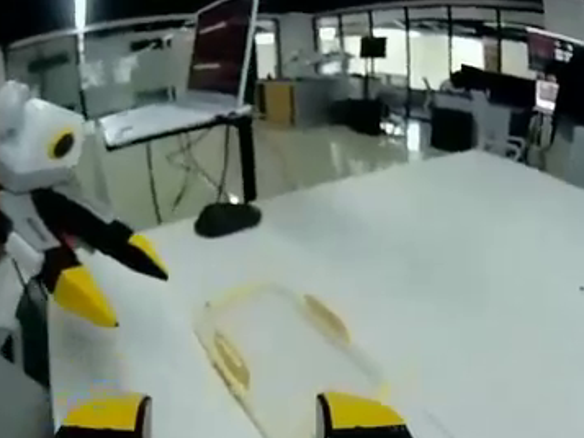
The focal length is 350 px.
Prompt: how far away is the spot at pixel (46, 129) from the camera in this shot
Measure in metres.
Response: 0.200 metres

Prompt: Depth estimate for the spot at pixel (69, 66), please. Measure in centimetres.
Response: 412.7 centimetres

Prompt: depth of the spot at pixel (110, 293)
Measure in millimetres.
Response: 355 millimetres

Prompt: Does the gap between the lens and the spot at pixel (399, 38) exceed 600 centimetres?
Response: no

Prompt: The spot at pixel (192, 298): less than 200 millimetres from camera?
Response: no

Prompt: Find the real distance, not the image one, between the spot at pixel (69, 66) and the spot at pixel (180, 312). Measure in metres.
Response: 5.540 metres

